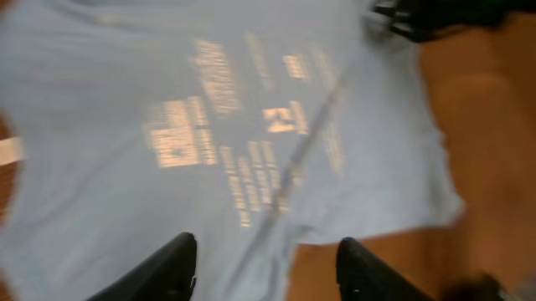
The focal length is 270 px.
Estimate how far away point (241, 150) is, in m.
0.38
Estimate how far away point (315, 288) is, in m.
0.37
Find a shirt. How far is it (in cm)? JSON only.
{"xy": [167, 192], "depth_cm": 33.3}
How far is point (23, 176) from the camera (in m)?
0.28
